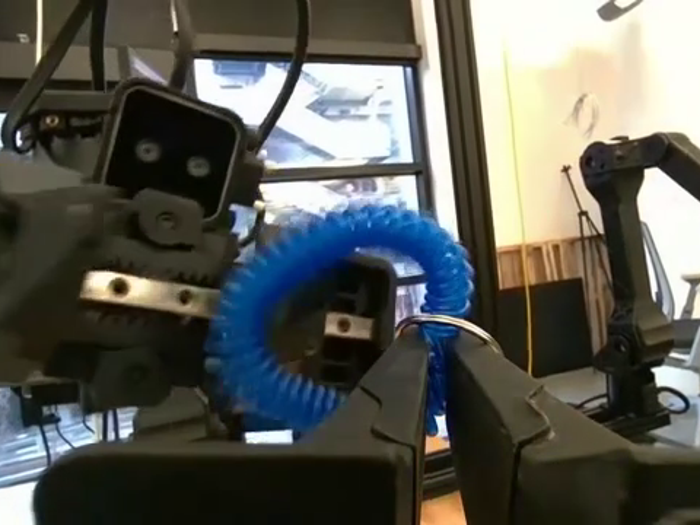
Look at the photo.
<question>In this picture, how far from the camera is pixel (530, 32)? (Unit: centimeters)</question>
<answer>~312 centimeters</answer>
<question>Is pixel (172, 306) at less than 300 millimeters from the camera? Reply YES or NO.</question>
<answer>YES</answer>
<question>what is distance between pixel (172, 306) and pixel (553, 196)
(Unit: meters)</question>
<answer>~3.44 meters</answer>
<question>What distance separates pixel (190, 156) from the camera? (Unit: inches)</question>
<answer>~7 inches</answer>
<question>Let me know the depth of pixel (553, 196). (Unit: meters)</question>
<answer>~3.22 meters</answer>
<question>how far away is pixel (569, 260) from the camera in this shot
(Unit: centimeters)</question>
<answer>~324 centimeters</answer>
